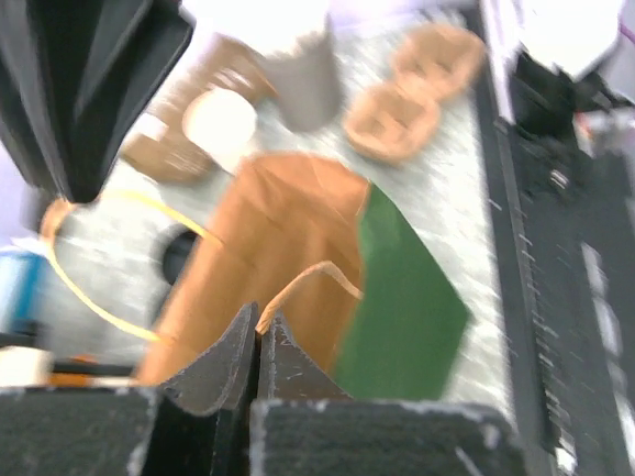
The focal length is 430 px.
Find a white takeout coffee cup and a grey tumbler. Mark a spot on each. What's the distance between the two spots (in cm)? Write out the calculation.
White takeout coffee cup: pixel (219, 120), depth ≈ 56.9 cm
Grey tumbler: pixel (303, 79), depth ≈ 55.5 cm
Gap across the image ≈ 12.1 cm
Depth gap = 56.9 − 55.5 = 1.4 cm
Straight-line distance = √(gap across the image² + depth gap²) = √(12.1² + 1.4²) = 12.2 cm
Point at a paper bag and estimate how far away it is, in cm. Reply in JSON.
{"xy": [307, 235], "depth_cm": 30.7}
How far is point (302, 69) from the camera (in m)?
0.54
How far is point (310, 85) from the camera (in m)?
0.57
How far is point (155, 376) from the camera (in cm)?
25.2
